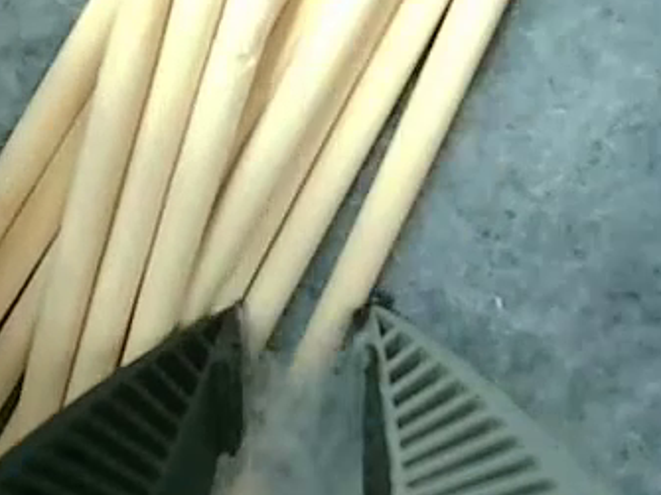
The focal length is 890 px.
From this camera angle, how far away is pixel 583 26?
0.11 m

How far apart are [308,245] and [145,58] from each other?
0.03 meters

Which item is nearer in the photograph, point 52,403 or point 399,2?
point 399,2

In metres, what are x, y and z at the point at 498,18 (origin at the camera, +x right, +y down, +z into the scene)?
(0.020, -0.027, 0.106)

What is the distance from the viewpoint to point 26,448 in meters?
0.10

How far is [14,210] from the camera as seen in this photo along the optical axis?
114mm

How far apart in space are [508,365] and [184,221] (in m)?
0.05

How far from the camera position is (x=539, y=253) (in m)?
0.12

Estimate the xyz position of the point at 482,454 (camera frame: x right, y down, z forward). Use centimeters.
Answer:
(1.6, 2.2, 9.9)

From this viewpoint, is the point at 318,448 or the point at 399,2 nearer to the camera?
the point at 399,2

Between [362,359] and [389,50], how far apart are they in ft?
0.14

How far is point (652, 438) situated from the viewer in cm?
13.5

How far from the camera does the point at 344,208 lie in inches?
4.68

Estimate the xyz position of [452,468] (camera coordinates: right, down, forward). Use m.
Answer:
(0.013, 0.023, 0.097)

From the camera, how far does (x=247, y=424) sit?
0.436 feet

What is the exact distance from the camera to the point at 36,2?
0.10m

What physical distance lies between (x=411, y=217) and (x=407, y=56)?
0.02 metres

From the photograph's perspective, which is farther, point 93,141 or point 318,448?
point 318,448

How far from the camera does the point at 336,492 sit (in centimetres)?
14.0

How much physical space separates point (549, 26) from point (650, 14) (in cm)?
1.1
